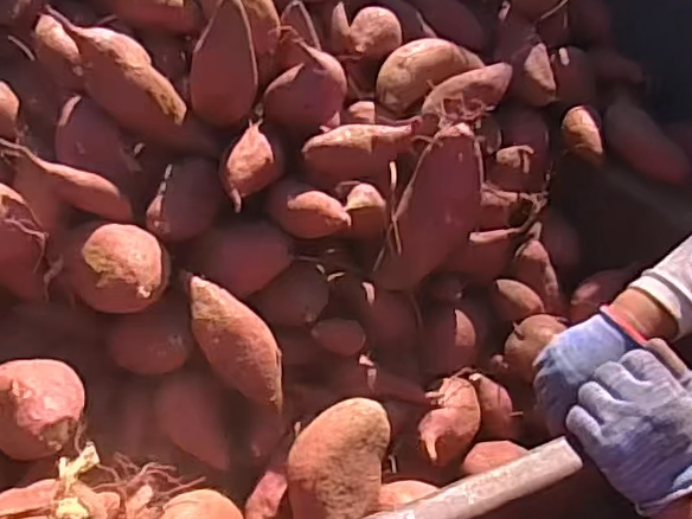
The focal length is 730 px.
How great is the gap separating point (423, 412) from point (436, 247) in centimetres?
17.4

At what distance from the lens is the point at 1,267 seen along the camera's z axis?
2.331ft

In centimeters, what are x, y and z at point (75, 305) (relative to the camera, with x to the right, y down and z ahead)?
(-27.2, 4.6, 73.3)

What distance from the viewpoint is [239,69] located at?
720 mm

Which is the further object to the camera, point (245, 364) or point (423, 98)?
point (423, 98)

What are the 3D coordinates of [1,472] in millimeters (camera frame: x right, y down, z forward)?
(-304, 188, 645)

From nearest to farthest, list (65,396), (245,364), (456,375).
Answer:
(65,396), (245,364), (456,375)

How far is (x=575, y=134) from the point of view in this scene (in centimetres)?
88.6

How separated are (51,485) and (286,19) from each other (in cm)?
53.3

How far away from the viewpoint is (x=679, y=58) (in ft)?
3.034

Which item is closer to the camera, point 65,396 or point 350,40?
point 65,396

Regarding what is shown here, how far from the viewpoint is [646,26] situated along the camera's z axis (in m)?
0.956

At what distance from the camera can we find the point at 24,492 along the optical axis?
22.31 inches

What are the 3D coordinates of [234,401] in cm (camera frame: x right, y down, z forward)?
(-11.3, 14.2, 73.4)

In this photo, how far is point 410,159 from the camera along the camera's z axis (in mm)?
805

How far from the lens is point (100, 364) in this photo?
2.359 ft

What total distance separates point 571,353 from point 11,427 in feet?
1.592

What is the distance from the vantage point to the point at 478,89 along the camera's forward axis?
0.847 meters

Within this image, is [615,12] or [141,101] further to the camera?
[615,12]

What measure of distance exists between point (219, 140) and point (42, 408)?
0.320 metres

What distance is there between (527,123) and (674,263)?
30.6 cm

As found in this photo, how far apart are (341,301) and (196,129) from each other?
0.247 m

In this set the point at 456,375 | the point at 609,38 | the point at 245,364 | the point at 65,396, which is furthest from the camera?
the point at 609,38
